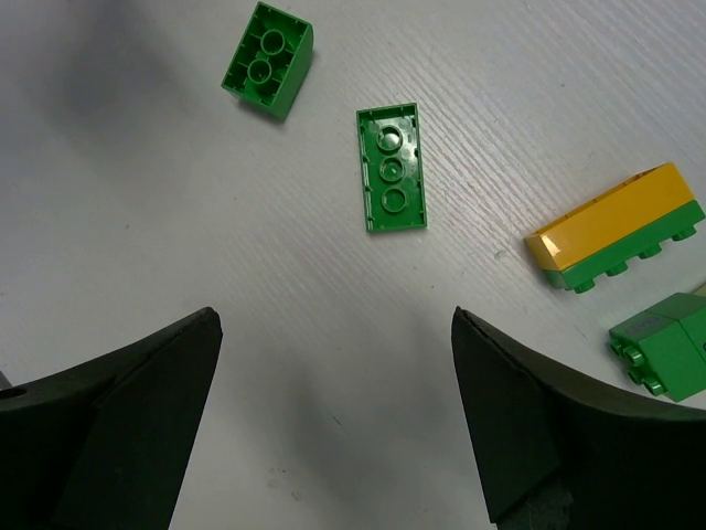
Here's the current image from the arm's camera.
- If the hand sits mid-frame, which side of it, left or right, has more room to spare because of the green brick located at (675, 226)?
- left
- If the camera pans steadily, which direction, left or right, makes the green two-stud lego located at (660, 342) drop out of view soonest?
- left
